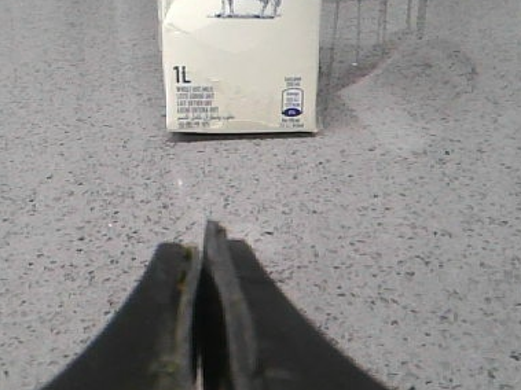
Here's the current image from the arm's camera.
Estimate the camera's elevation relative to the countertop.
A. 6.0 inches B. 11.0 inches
A.
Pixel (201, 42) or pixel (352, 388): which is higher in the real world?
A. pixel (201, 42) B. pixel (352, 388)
B.
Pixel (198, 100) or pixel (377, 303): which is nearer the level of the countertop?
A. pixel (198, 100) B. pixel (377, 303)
B.
